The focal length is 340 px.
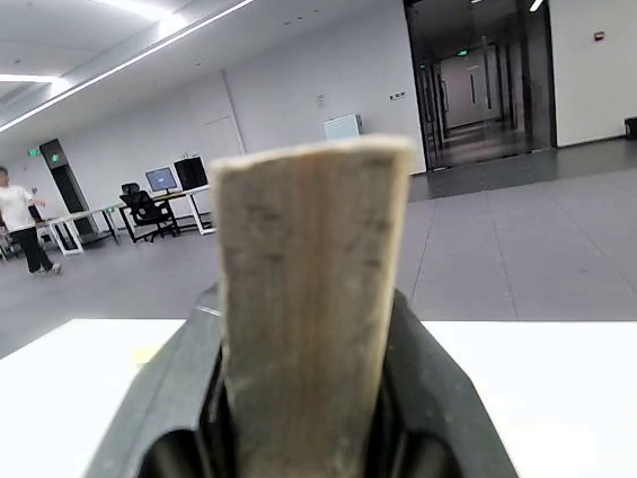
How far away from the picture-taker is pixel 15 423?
384mm

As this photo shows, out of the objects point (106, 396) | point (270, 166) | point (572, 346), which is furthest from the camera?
point (106, 396)

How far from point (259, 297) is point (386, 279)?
0.02 meters

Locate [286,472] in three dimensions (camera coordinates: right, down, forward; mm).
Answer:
(-6, 43, 61)

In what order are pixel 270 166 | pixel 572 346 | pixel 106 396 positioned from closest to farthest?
pixel 270 166, pixel 572 346, pixel 106 396

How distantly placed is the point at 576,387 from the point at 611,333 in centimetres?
8.6

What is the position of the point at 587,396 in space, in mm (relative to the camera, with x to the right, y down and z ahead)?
(205, 120, 263)

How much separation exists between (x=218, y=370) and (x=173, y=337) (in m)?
0.01

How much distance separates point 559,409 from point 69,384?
0.55 metres

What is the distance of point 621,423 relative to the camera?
236 millimetres

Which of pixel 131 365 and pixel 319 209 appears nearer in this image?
pixel 319 209

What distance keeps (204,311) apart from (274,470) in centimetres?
3.3

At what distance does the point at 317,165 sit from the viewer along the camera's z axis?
5.0 centimetres

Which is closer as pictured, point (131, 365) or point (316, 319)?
point (316, 319)

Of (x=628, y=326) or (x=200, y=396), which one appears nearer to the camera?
(x=200, y=396)

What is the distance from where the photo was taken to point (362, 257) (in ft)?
0.18

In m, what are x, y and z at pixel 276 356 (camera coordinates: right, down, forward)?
(-0.007, 0.020, 0.057)

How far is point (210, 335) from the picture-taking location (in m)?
0.06

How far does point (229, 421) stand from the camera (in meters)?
0.06

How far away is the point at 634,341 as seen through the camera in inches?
11.96

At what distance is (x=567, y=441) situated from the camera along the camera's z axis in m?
0.23

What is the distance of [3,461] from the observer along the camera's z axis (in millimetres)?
323

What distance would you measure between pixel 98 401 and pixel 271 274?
1.521ft
